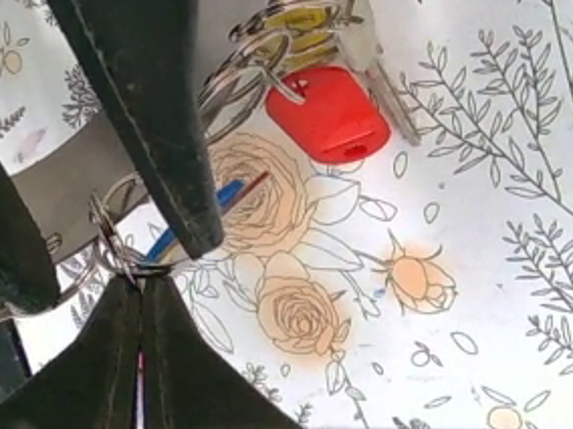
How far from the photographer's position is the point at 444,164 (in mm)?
221

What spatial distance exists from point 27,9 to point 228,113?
118 millimetres

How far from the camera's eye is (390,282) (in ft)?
0.779

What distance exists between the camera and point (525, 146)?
0.213 meters

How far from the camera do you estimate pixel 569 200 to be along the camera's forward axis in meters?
0.214

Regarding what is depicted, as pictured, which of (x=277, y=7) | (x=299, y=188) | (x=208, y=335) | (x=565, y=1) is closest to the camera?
(x=277, y=7)

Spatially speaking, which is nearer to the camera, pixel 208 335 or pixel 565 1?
pixel 565 1

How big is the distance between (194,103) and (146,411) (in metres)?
0.035

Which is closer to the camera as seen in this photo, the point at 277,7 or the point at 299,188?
the point at 277,7

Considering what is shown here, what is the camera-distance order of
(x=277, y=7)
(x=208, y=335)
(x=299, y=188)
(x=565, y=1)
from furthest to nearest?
(x=208, y=335) → (x=299, y=188) → (x=565, y=1) → (x=277, y=7)

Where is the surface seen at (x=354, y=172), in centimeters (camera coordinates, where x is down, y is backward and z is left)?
(-1.2, -22.9, -1.8)

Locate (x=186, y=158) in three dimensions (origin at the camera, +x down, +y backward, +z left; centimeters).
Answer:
(-0.7, -10.0, 1.3)

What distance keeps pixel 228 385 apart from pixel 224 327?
17.0cm

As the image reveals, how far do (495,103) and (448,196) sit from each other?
2.8 centimetres

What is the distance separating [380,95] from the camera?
220mm

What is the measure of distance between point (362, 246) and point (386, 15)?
0.217ft

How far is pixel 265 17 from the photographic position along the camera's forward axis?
6.17 inches

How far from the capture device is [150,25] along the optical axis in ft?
0.253

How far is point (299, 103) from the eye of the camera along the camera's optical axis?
188mm

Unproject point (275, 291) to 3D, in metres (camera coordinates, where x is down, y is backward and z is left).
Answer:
(0.024, -0.251, 0.004)

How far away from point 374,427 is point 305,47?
0.133 m

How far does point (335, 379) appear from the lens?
254 millimetres
